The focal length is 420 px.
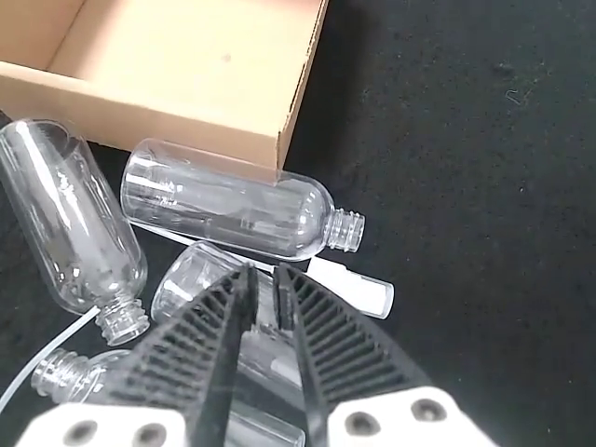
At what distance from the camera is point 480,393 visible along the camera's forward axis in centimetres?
19.8

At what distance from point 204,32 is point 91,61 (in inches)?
2.76

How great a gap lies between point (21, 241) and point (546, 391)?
269 mm

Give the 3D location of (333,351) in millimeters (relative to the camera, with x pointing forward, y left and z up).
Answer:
(95, -9, -30)

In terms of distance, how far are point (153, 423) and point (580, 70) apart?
0.999 ft

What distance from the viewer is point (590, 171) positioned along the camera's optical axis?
0.238 m

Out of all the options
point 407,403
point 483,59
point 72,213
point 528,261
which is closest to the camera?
point 407,403

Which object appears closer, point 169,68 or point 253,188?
point 253,188

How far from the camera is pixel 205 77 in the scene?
25.4 centimetres

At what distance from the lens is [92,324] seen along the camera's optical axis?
20.5 centimetres

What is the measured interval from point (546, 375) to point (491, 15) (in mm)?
220

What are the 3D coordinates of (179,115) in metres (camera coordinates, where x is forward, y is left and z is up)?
(0.176, 0.047, 0.043)

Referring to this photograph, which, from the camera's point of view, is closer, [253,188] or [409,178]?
[253,188]

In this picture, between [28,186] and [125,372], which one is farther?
[28,186]

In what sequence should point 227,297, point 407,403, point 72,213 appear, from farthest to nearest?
1. point 72,213
2. point 227,297
3. point 407,403

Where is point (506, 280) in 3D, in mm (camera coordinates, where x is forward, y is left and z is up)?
(216, -109, -32)

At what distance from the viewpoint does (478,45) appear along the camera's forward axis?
0.875 ft

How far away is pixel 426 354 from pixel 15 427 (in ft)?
0.630

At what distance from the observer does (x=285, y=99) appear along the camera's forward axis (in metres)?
0.250

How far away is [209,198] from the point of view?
0.595 feet

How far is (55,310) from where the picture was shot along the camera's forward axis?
207 mm

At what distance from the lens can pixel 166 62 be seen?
25.7 cm

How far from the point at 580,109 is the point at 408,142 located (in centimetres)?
10.8
